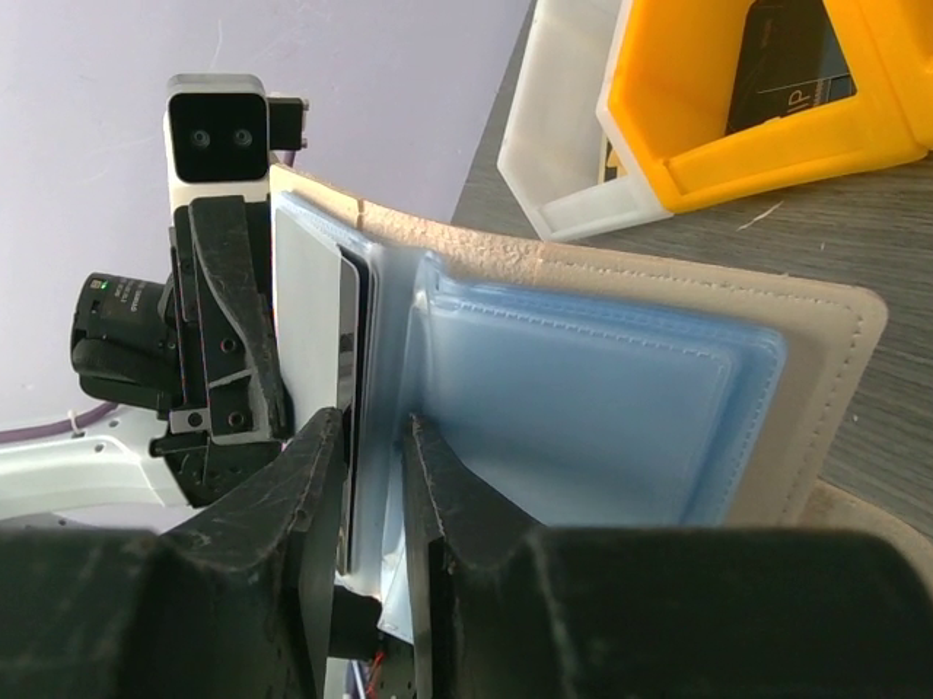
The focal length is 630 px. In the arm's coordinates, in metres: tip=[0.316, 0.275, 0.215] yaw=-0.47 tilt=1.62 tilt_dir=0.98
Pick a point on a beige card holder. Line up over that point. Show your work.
Beige card holder: at (828, 316)
Where the gripper would land: (926, 585)
Offset right in the picture ≈ 0.077 m (measured in the arm's xy plane; from this camera angle, the point appears left of the landing spot)
Offset up in the picture ≈ -0.021 m (measured in the arm's xy plane; from this camera angle, the point appears above the landing spot)
Picture right, in the arm's axes = (cos(yaw), sin(yaw)) = (cos(-0.47), sin(-0.47)) = (0.892, -0.453)
Picture up, in the arm's axes = (-sin(yaw), cos(yaw)) = (0.453, 0.892)
Move = offset right · picture right + offset up · picture up = 0.077 · (0.892, -0.453) + (-0.021) · (0.453, 0.892) = (0.059, -0.054) m
Goal = tip + move = (0.316, 0.275) + (0.059, -0.054) = (0.375, 0.221) m
Distance to move = √(0.059² + (-0.054)²) = 0.080 m
Lined up to begin with (within 0.02 m)? 0.080 ≥ 0.02, so no
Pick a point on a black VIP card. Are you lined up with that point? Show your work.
Black VIP card: at (795, 76)
Where the gripper would land: (926, 585)
Offset right in the picture ≈ 0.089 m (measured in the arm's xy plane; from this camera angle, the point appears left of the landing spot)
Offset up in the picture ≈ 0.202 m
Picture right, in the arm's axes = (cos(yaw), sin(yaw)) = (cos(-0.47), sin(-0.47)) = (0.892, -0.453)
Picture up, in the arm's axes = (-sin(yaw), cos(yaw)) = (0.453, 0.892)
Move = offset right · picture right + offset up · picture up = 0.089 · (0.892, -0.453) + 0.202 · (0.453, 0.892) = (0.171, 0.140) m
Goal = tip + move = (0.316, 0.275) + (0.171, 0.140) = (0.487, 0.415) m
Distance to move = √(0.171² + 0.140²) = 0.221 m
Lined up (within 0.02 m)? 0.221 ≥ 0.02, so no
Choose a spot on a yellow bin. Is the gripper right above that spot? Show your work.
Yellow bin: at (846, 137)
Where the gripper would land: (926, 585)
Offset right in the picture ≈ 0.085 m (measured in the arm's xy plane; from this camera angle, the point appears left of the landing spot)
Offset up in the picture ≈ 0.127 m
Picture right, in the arm's axes = (cos(yaw), sin(yaw)) = (cos(-0.47), sin(-0.47)) = (0.892, -0.453)
Picture up, in the arm's axes = (-sin(yaw), cos(yaw)) = (0.453, 0.892)
Move = offset right · picture right + offset up · picture up = 0.085 · (0.892, -0.453) + 0.127 · (0.453, 0.892) = (0.133, 0.075) m
Goal = tip + move = (0.316, 0.275) + (0.133, 0.075) = (0.449, 0.350) m
Distance to move = √(0.133² + 0.075²) = 0.153 m
Lined up (within 0.02 m)? 0.153 ≥ 0.02, so no
